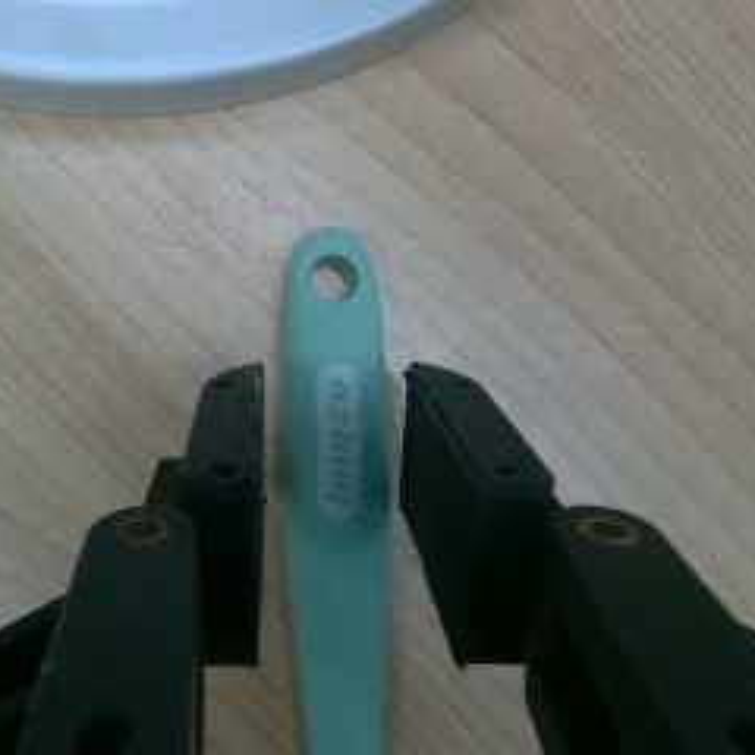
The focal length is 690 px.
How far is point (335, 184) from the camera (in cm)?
11.8
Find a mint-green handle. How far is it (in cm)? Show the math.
Position in the image: (338, 419)
Endpoints: (287, 492), (388, 492)
Size in pixels = 388 − 287 = 101 px
True size ≈ 1.4 cm
Depth = focal length × true size ÷ size in pixels = 690 × 1.4 ÷ 101 = 9.6 cm
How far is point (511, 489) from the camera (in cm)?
7.0
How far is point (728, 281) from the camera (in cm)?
12.2
